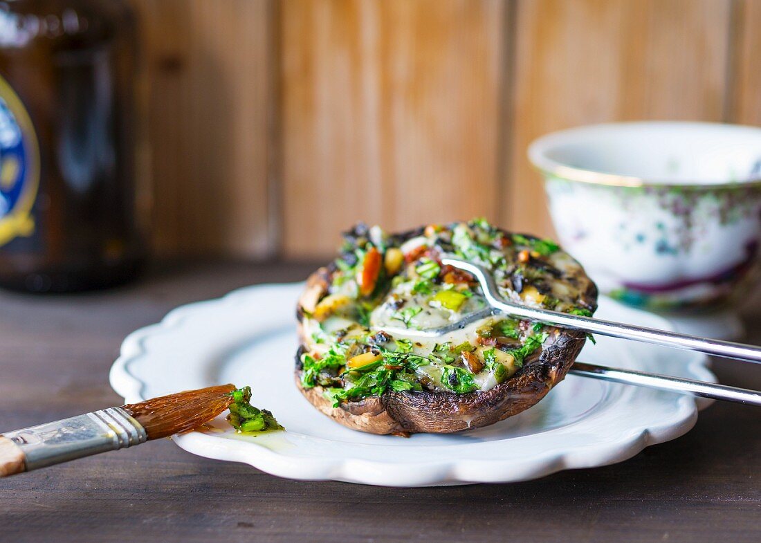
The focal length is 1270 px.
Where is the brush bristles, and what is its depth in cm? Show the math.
Pixel: (180, 410)
Opposite edges: (138, 421), (231, 397)
Size in the image = sqrt((231 - 138)**2 + (421 - 397)**2) = 96 px
Physical size ~ 3.0 cm
Distance = focal length * physical size / size in the image = 1270 * 3.0 / 96 = 39.7 cm
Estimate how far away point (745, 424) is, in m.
0.44
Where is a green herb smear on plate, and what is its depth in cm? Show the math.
Pixel: (250, 414)
Opposite edges: (230, 395), (283, 429)
Size in the image = sqrt((283 - 230)**2 + (429 - 395)**2) = 63 px
Physical size ~ 2.0 cm
Distance = focal length * physical size / size in the image = 1270 * 2.0 / 63 = 40.3 cm
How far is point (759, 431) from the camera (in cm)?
43.6
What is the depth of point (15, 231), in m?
0.59
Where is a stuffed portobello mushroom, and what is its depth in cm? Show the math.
Pixel: (435, 299)
Opposite edges: (298, 352), (595, 302)
Size in the image = sqrt((595 - 298)**2 + (352 - 302)**2) = 301 px
Physical size ~ 10.0 cm
Distance = focal length * physical size / size in the image = 1270 * 10.0 / 301 = 42.2 cm
